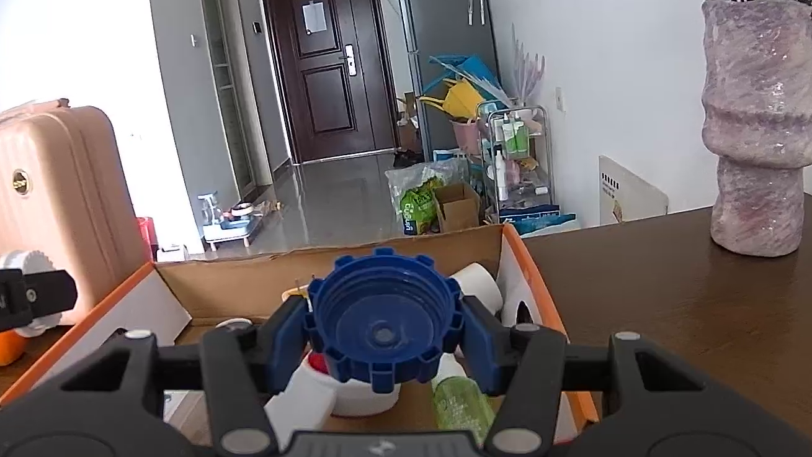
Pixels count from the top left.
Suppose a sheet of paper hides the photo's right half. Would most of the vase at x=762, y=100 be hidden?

yes

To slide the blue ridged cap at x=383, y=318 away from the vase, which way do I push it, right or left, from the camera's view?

left

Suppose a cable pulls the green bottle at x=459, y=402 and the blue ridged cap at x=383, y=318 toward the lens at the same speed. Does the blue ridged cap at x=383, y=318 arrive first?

yes

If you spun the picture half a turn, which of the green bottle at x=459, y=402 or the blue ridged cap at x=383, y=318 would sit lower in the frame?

the blue ridged cap

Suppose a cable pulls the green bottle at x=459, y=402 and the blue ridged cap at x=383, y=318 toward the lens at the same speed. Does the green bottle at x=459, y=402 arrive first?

no

